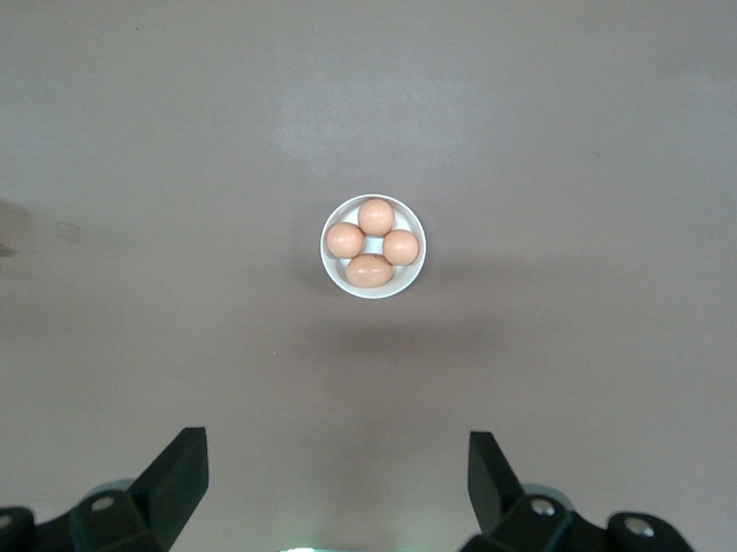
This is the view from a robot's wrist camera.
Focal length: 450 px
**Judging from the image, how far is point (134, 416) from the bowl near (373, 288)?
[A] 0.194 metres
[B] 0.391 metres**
B

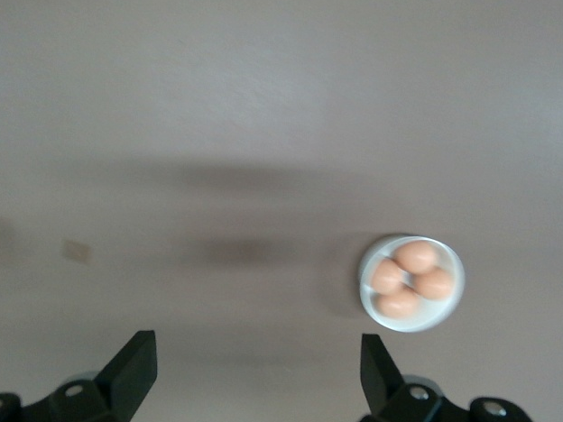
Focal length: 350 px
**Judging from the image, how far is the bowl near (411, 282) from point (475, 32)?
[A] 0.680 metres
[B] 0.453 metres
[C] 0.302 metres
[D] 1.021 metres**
C

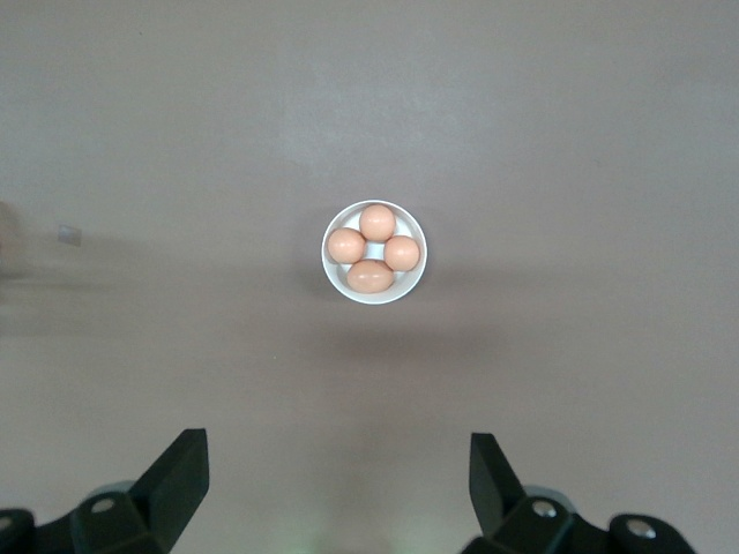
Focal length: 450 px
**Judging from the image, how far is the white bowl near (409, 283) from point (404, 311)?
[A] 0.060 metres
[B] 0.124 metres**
A

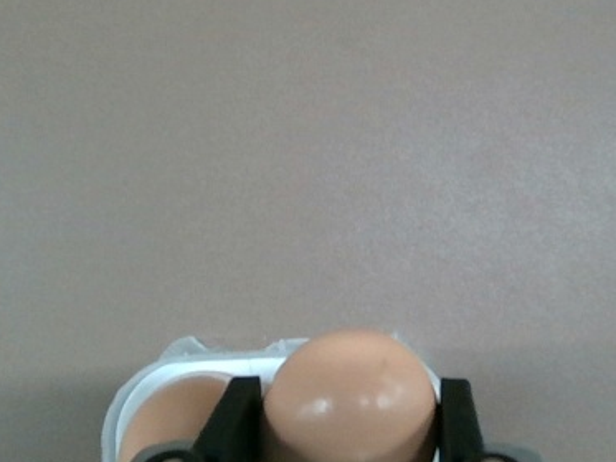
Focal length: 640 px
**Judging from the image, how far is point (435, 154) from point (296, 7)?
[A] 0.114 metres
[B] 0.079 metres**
B

